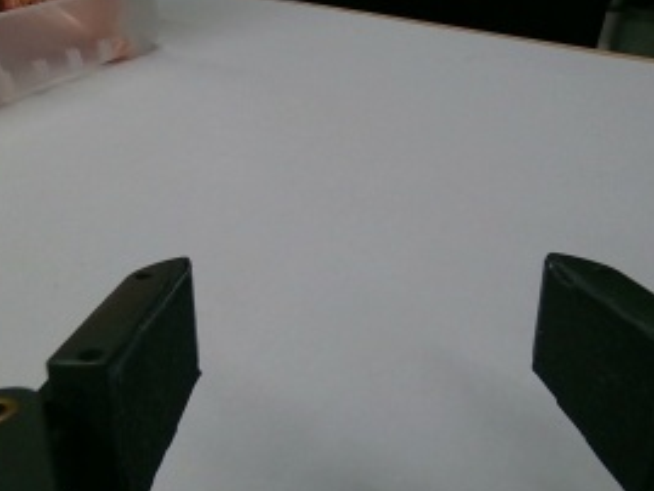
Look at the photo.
### Estimate how far from the lens the spot at pixel 475,356 is.
Roughly 164mm

### The spot at pixel 550,324: more than 140mm from the lens or not?
No

### Find out if the spot at pixel 424,429 is farther than 60mm from the camera
Yes

### What's the depth to the spot at pixel 159,341?
Roughly 78mm

### Depth-wise, which is further back, the spot at pixel 246,222 or the spot at pixel 32,409?
The spot at pixel 246,222

### distance from camera to the spot at pixel 647,399?
Roughly 71mm

